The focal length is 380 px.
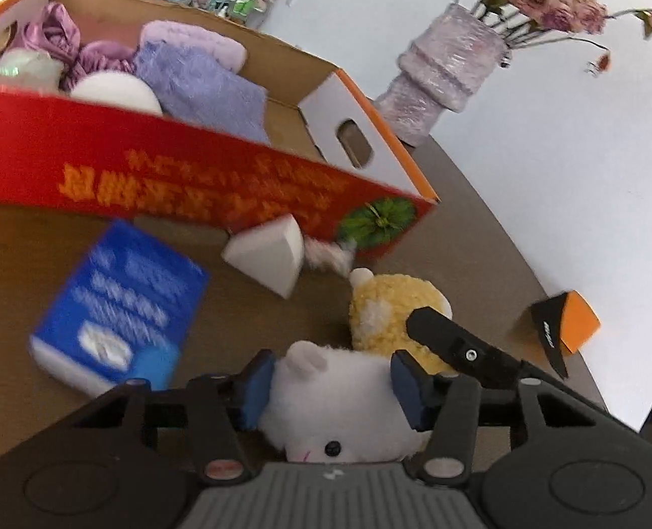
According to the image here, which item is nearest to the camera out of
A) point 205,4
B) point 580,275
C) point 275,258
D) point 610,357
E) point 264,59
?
point 275,258

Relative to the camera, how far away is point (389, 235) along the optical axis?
0.897 feet

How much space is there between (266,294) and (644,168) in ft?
1.97

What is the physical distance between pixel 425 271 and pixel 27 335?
307 millimetres

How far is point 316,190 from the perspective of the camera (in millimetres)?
210

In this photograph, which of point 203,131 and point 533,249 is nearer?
point 203,131

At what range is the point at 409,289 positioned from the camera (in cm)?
19.3

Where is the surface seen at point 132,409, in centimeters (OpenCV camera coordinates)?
(-4.7, 3.5, 7.8)

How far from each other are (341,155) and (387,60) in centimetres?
79.2

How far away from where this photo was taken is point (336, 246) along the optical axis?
256mm

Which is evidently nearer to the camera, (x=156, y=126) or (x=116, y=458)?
(x=116, y=458)

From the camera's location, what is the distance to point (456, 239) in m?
0.43

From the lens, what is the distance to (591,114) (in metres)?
0.49

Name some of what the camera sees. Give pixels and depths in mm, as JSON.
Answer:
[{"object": "red cardboard box", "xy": [147, 172], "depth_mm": 161}, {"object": "white plush", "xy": [338, 409], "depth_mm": 133}]

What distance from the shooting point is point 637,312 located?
42.6cm

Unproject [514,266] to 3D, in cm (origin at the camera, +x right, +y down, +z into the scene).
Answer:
(28.1, 0.3, 51.4)

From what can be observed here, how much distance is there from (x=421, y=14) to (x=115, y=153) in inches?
40.92

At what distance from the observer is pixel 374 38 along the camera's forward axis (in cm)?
100.6
